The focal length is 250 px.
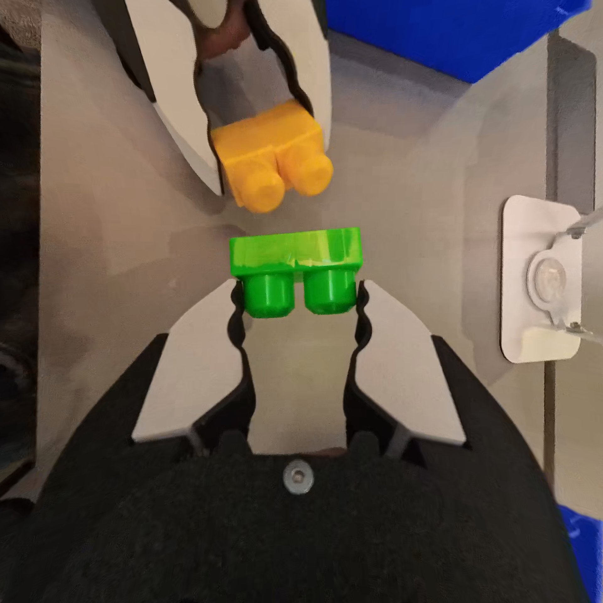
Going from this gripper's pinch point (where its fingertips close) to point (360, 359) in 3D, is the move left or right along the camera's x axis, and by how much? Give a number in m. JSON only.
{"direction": "right", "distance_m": 0.019}

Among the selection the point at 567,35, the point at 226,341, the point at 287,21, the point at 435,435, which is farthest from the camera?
the point at 567,35

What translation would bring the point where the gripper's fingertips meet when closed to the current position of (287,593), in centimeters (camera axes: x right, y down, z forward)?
(-0.1, 5.2, -10.7)

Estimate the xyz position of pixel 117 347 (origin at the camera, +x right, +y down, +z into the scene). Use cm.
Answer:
(-14.8, 3.7, 20.3)

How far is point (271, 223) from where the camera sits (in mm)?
243

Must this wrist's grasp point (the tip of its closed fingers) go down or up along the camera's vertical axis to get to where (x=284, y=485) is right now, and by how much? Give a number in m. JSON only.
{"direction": "down", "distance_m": 0.045}

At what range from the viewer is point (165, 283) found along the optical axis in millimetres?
214

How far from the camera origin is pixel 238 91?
0.764ft

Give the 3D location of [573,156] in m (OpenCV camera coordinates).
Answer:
(0.415, -0.222, 0.387)

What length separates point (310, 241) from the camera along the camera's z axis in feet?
0.395

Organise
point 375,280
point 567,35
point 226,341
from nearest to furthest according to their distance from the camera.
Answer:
point 226,341 → point 375,280 → point 567,35

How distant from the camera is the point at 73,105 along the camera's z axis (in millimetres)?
194

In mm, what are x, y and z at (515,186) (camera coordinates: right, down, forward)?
(294, -158, 348)

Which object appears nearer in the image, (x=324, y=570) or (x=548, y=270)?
(x=324, y=570)

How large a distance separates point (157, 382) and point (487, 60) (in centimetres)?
44.0

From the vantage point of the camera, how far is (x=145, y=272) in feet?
0.687

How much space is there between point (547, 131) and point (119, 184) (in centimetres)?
55.3

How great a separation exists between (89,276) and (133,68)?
146 millimetres

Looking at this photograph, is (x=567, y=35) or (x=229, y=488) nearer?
(x=229, y=488)

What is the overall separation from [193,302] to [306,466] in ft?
0.648

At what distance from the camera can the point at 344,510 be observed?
0.045 m

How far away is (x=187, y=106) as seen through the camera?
13.8 centimetres

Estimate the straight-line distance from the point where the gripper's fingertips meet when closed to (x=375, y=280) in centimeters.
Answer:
15.9

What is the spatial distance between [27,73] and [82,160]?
15.2 cm

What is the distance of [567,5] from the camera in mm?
242

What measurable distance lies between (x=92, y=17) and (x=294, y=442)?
15.61 inches
